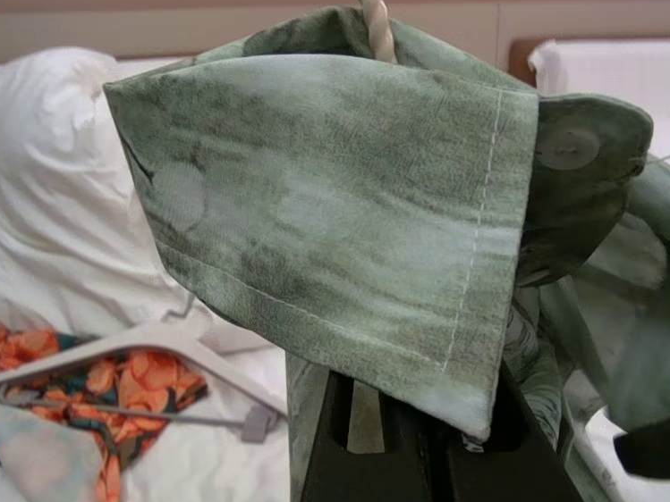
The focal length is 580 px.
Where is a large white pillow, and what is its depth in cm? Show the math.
Pixel: (12, 246)
Endpoints: (62, 331), (74, 48)
Apparent span = sqrt((74 - 62)^2 + (331 - 48)^2) = 283 px
True span: about 45.6 cm
Depth = focal length * true span / apparent span = 580 * 45.6 / 283 = 93.5 cm
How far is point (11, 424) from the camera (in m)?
0.694
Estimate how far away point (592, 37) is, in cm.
160.4
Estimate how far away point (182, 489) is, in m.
0.627
